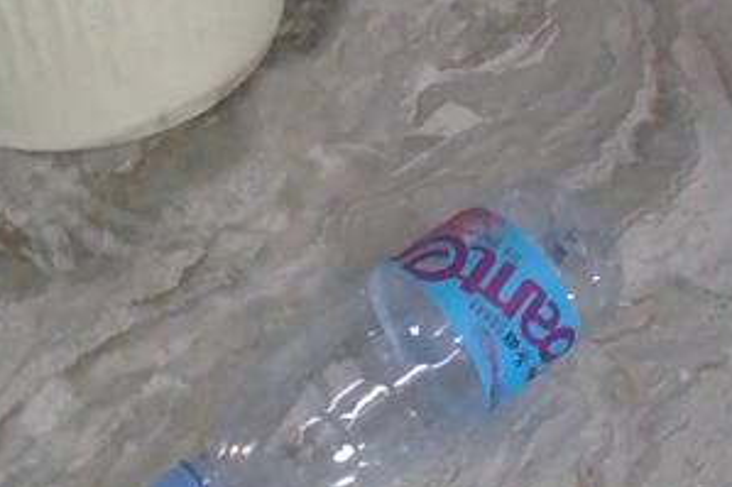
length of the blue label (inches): 2.6
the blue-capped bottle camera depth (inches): 13.8
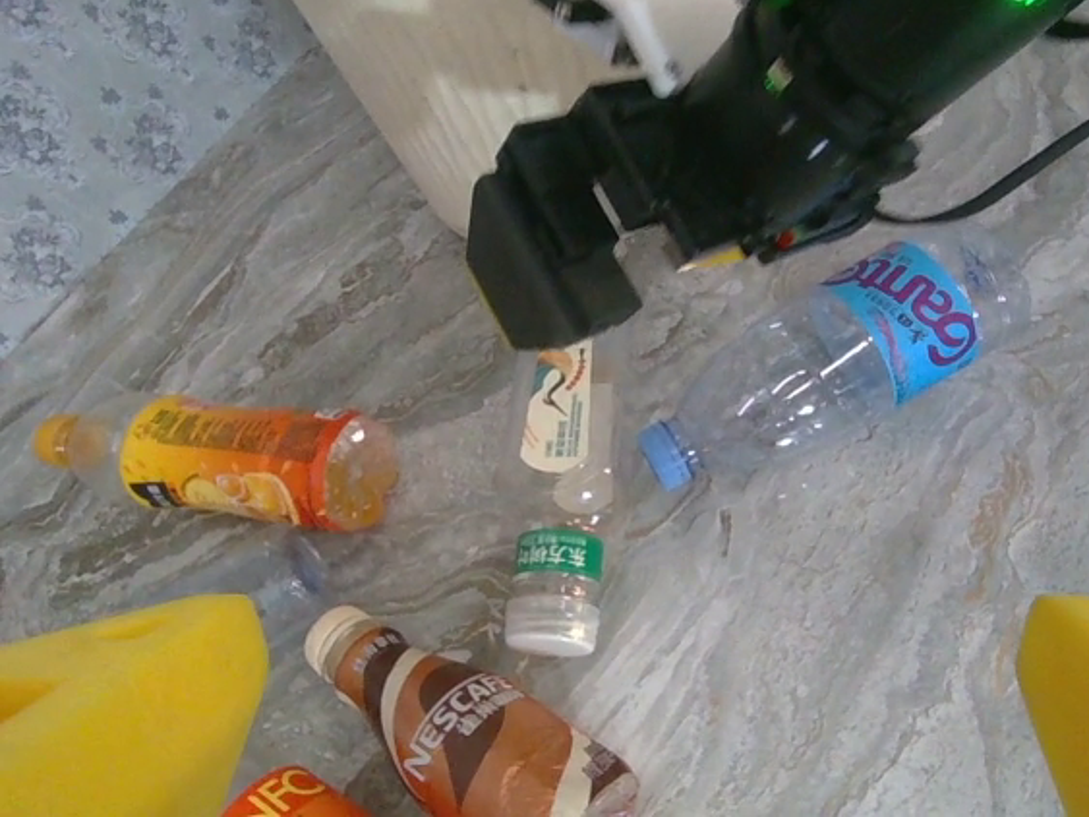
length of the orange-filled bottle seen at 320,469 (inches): 8.3
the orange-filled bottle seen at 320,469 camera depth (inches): 14.2
